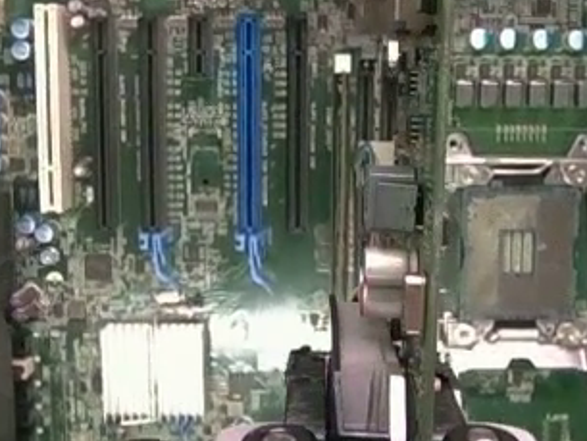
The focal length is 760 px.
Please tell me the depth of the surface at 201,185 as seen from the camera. 0.326 m
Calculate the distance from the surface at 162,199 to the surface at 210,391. 0.088 m
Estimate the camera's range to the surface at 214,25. 0.312 m
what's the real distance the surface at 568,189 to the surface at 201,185 0.157 m
